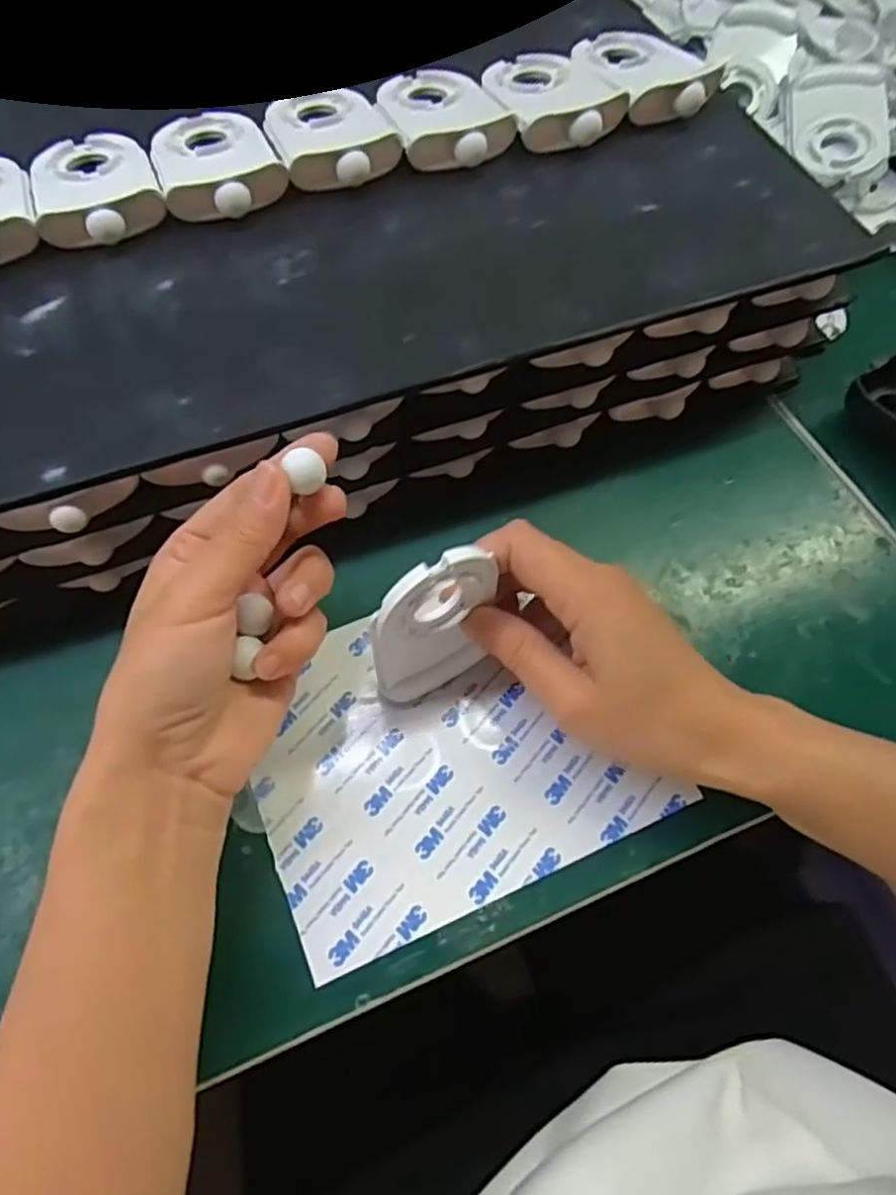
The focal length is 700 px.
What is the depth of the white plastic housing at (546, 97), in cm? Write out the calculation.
Opposite edges: (490, 95), (627, 95)
Real size ≈ 7.2 cm
Size in pixels = 627 − 490 = 137 px
Distance = focal length × real size ÷ size in pixels = 700 × 7.2 ÷ 137 = 36.8 cm
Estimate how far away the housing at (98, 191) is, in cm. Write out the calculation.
Opposite edges: (31, 191), (161, 191)
Real size ≈ 6.3 cm
Size in pixels = 161 − 31 = 130 px
Distance = focal length × real size ÷ size in pixels = 700 × 6.3 ÷ 130 = 33.9 cm
